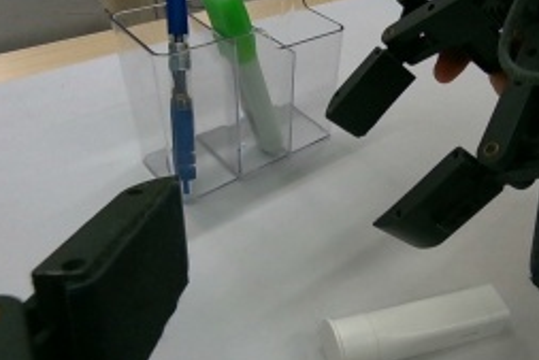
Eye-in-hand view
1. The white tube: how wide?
about 2.3 centimeters
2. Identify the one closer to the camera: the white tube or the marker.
the white tube
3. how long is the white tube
about 9.1 centimeters
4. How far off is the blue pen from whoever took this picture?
about 22.8 centimeters
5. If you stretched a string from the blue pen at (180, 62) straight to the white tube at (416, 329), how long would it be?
about 17.0 centimeters
